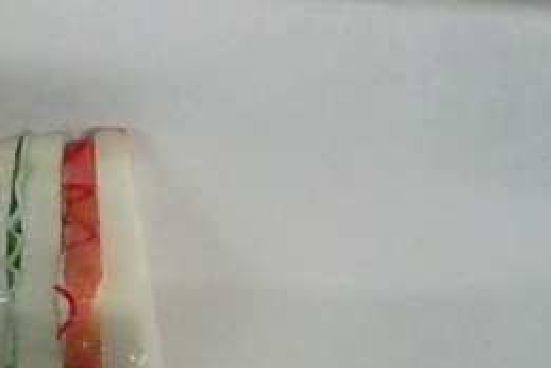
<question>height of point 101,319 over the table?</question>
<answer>64 millimetres.</answer>
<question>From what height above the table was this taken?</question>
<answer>271 millimetres.</answer>
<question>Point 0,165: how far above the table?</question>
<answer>18 millimetres.</answer>
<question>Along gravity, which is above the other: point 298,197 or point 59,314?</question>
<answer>Point 59,314.</answer>
